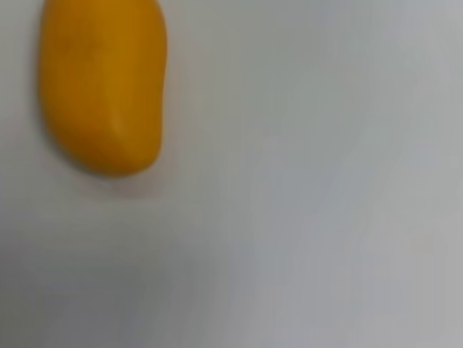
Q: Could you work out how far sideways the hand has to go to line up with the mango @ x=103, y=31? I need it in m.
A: It's 0.081 metres to the left.
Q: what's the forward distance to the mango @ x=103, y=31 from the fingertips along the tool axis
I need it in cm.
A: Around 23.9 centimetres to go.
